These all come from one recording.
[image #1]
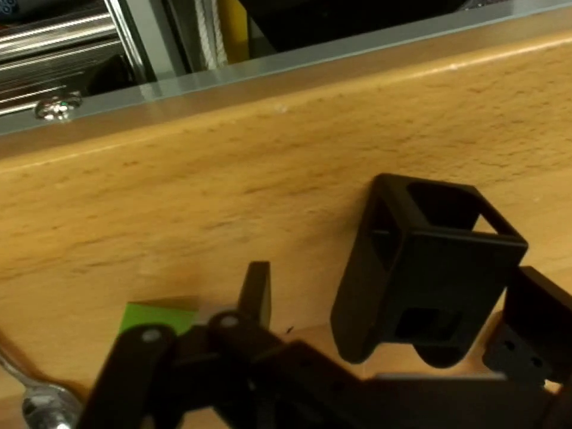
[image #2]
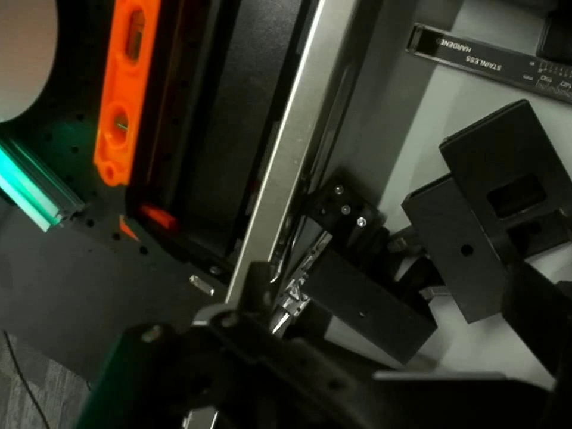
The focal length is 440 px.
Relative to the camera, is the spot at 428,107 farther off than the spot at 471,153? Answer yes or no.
yes

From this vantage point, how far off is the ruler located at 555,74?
22.3 centimeters

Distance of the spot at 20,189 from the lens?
32.5 centimeters

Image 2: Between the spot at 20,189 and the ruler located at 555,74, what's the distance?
35.1 centimeters

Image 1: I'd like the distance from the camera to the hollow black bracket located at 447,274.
14.6 centimeters

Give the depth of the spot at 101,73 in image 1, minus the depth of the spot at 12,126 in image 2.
-9.4 centimeters

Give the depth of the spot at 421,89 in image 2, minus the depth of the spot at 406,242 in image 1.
11.2 centimeters

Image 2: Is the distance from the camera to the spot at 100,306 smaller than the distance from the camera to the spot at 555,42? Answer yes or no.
no

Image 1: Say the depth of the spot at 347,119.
16.1 centimeters

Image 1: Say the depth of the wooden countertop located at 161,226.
17.8 centimeters

